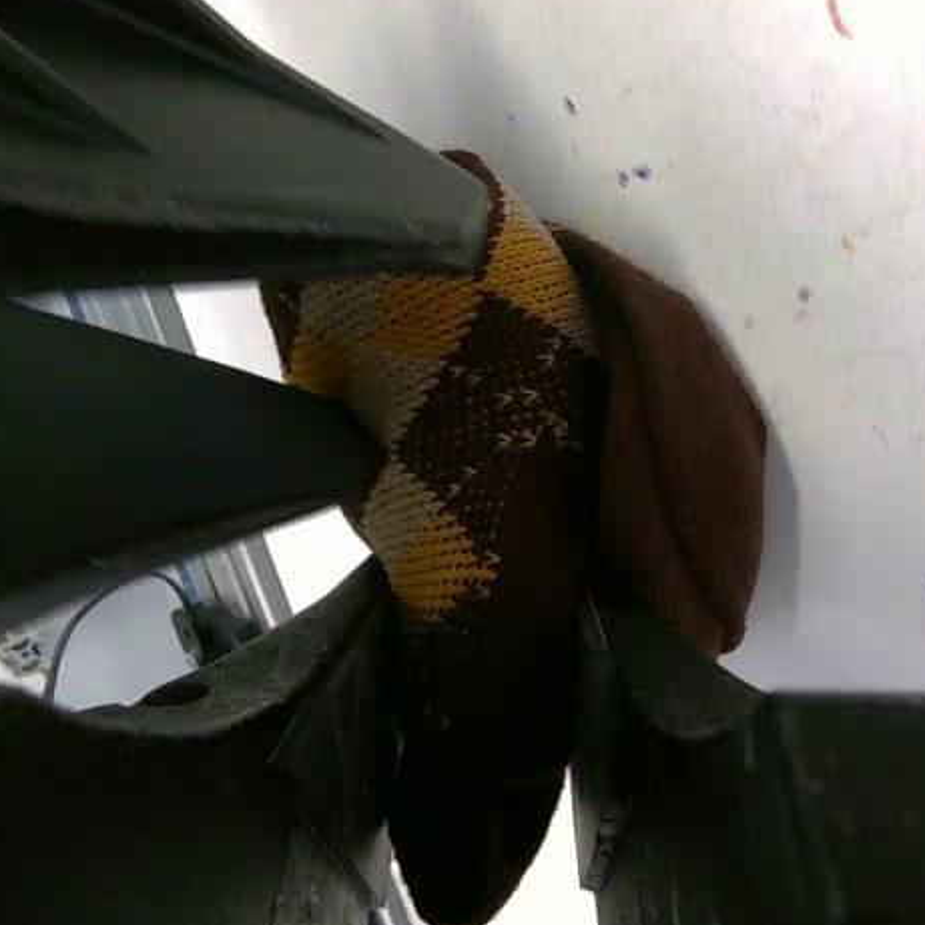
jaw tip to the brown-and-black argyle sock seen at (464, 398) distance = 5 centimeters
